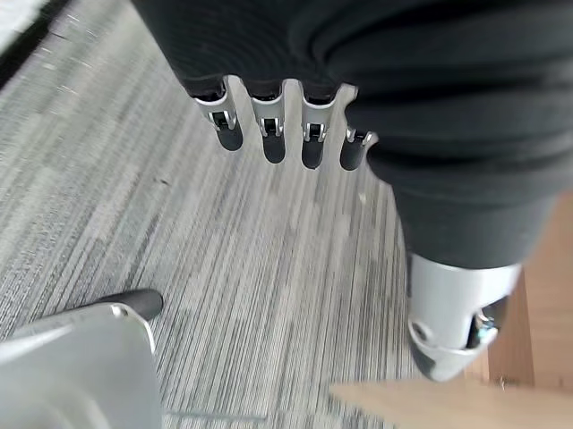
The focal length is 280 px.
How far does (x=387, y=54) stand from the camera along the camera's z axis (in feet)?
0.158

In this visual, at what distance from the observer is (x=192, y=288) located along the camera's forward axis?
53.7 cm

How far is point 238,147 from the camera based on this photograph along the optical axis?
0.553 feet

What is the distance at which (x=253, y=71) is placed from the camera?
0.246 ft

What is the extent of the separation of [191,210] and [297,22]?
0.559 m

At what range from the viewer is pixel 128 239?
20.02 inches

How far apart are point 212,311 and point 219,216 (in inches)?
7.66

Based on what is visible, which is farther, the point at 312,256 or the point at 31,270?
the point at 312,256

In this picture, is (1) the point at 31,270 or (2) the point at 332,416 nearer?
(1) the point at 31,270

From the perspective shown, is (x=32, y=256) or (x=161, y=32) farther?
(x=32, y=256)

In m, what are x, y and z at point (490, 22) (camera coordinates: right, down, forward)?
(0.028, -0.029, 0.039)

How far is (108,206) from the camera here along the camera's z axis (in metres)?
0.508

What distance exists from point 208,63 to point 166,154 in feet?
1.861

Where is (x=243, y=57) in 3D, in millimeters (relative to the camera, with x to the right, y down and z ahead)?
(-13, -44, 71)

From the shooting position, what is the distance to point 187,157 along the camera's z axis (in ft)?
1.959

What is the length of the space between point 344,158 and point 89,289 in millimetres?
491

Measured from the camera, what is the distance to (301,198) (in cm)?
70.5

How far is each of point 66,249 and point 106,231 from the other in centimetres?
6.2

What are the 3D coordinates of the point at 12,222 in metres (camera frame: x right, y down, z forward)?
(-0.446, -0.011, 0.440)

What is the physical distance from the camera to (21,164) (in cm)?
46.4

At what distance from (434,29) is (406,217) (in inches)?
1.45

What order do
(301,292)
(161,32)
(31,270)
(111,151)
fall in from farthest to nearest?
(301,292) → (111,151) → (31,270) → (161,32)

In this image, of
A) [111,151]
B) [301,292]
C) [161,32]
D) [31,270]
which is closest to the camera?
[161,32]
